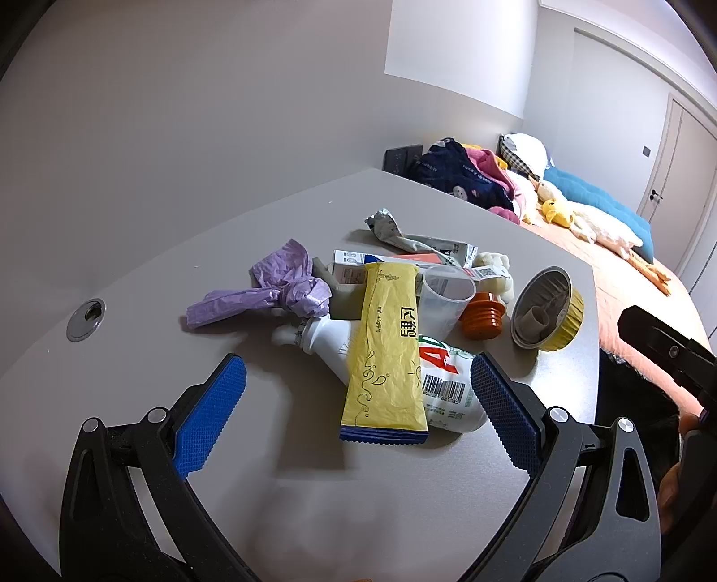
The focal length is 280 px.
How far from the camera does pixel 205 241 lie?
316mm

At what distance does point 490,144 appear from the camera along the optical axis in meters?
1.318

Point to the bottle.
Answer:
(450, 409)

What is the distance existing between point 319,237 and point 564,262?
1.276 feet

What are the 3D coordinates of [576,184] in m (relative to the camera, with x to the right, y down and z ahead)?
(1.485, -0.702, 1.389)

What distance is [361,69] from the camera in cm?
38.6

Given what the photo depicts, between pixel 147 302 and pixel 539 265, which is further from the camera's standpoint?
pixel 539 265

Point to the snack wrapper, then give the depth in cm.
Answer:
[388, 354], 16.2 cm

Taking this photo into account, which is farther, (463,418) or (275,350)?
(275,350)

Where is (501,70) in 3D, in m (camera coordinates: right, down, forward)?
(0.732, -1.123, 0.977)

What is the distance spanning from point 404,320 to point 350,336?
37mm

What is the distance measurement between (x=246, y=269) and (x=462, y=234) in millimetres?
296

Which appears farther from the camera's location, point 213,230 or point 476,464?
point 213,230

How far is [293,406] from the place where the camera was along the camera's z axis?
0.177m

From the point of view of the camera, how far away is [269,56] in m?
0.255

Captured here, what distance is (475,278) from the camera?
0.838 feet

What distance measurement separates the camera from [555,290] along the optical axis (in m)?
0.221

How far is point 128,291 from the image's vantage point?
0.769 ft

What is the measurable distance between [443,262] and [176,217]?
0.331 metres
